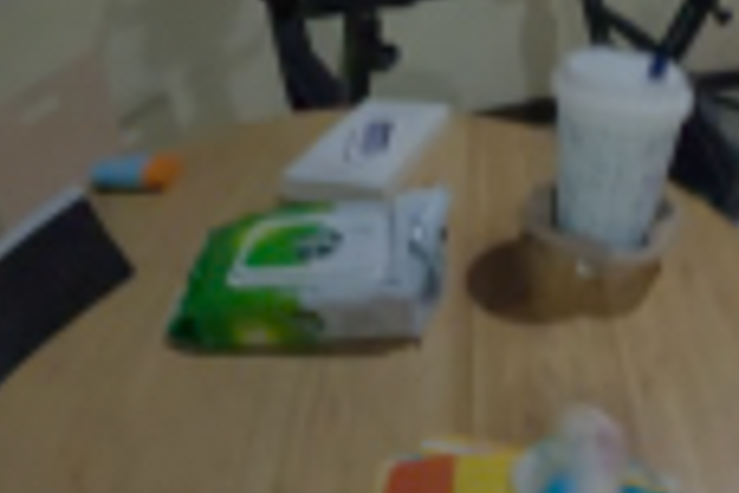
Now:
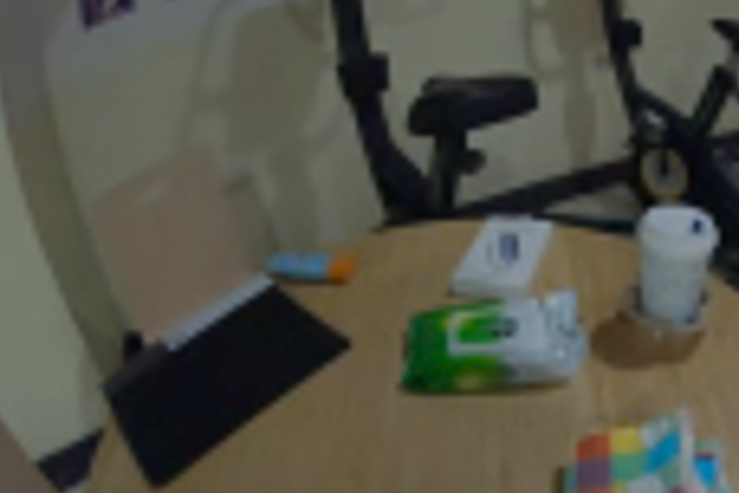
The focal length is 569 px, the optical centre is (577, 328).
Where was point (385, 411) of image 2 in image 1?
[139, 376]
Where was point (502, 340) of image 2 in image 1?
[312, 264]
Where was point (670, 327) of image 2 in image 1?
[605, 255]
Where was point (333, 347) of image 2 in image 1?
[115, 275]
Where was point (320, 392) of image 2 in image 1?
[79, 342]
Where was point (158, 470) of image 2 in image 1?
out of view
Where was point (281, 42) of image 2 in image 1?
out of view
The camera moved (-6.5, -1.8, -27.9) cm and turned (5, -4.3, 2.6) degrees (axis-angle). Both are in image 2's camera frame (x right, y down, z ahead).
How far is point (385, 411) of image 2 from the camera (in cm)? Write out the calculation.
Match in image 1: (139, 376)
Lens distortion: too large to triangulate
Depth by eye ≈ 59.8 cm
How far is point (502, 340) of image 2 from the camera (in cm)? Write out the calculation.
Match in image 1: (312, 264)
Lens distortion: too large to triangulate
Depth by eye ≈ 63.4 cm
